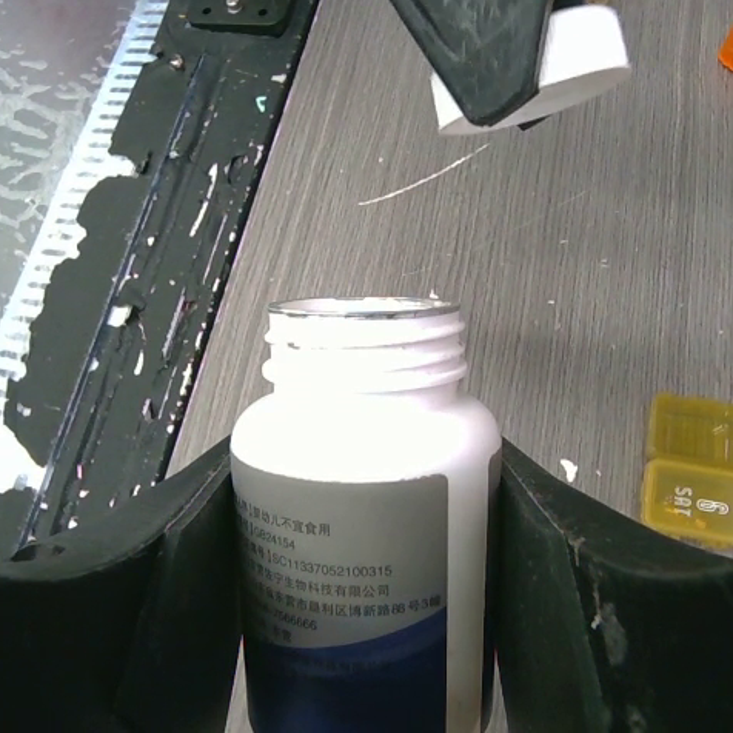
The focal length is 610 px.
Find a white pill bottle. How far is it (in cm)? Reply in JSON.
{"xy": [365, 464], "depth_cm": 9.1}
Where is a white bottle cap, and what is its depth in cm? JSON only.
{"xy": [585, 56], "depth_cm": 11.9}
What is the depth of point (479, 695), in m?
0.110
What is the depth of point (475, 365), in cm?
29.4
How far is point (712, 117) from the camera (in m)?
0.318
